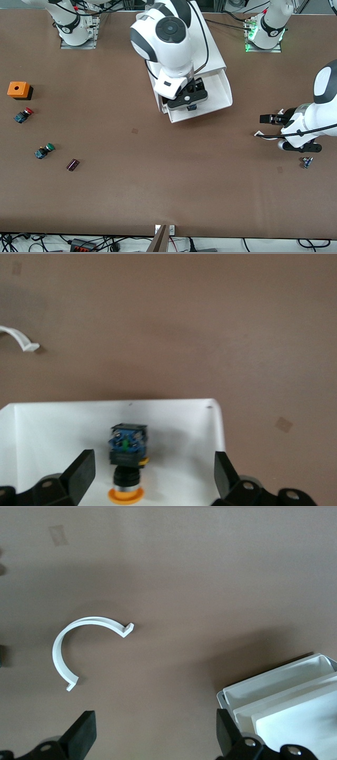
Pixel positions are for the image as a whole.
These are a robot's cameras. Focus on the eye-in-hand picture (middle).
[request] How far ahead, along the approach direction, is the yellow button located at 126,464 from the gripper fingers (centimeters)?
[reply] 5.4 cm more.
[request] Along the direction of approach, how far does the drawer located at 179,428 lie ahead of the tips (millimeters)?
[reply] Looks like 75 mm.
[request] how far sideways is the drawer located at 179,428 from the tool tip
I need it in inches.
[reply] Approximately 0.9 in right.
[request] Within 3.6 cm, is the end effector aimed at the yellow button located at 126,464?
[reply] nope
